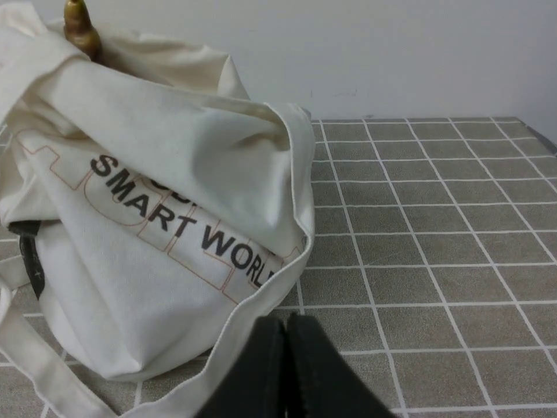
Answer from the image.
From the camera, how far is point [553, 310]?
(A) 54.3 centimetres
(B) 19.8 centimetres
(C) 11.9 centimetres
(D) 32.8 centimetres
D
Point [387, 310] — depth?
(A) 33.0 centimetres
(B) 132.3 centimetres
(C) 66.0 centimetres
A
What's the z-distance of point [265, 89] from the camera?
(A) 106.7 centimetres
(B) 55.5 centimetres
B
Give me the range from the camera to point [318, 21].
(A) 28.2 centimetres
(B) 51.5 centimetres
B
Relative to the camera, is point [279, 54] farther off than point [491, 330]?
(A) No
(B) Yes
B
